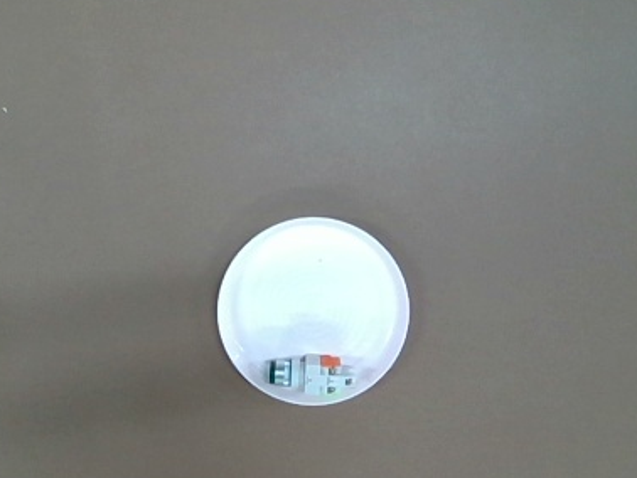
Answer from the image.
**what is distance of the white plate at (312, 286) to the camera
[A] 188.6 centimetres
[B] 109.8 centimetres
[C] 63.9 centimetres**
[C]

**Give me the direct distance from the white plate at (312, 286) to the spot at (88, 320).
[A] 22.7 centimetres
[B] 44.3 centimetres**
[A]

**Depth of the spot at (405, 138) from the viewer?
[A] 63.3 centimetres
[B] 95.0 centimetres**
[A]

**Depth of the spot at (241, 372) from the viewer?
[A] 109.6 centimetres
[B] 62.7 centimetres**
[B]

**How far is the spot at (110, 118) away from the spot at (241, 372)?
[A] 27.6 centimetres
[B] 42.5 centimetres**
[A]

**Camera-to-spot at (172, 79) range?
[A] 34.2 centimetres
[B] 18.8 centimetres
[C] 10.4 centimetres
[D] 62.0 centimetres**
[D]

